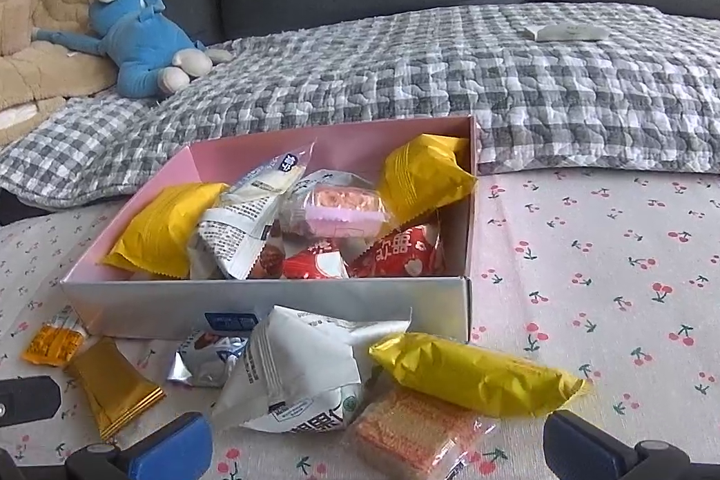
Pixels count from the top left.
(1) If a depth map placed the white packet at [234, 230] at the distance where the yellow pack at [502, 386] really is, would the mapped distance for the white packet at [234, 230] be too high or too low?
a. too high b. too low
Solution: b
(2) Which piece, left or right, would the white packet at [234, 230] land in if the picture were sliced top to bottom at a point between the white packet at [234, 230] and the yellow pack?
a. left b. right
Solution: a
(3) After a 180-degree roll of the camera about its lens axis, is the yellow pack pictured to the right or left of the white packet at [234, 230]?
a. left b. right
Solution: a
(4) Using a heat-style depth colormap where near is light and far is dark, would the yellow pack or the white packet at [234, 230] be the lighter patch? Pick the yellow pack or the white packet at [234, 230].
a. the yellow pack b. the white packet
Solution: a
